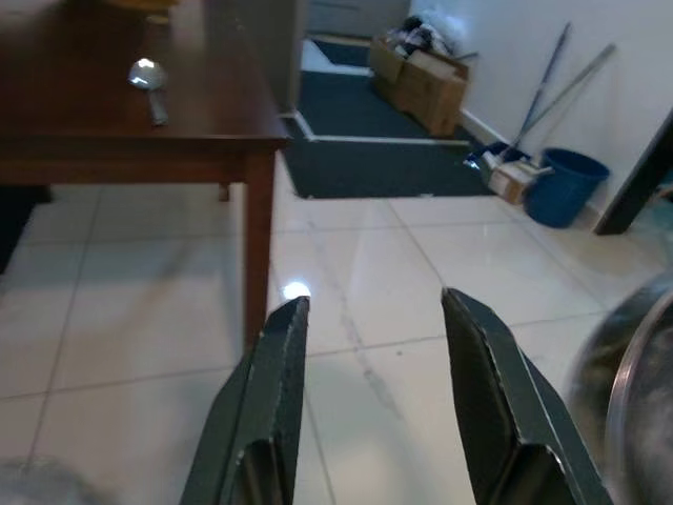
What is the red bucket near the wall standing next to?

The bucket is blue, not red; it's beside long-handled poles.

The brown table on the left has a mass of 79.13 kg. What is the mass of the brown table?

The brown table has a mass of 79.13 kg.

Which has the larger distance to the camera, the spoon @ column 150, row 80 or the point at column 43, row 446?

The point at column 43, row 446

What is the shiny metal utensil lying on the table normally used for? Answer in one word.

Eating

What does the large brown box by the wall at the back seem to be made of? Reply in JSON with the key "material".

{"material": "cardboard"}

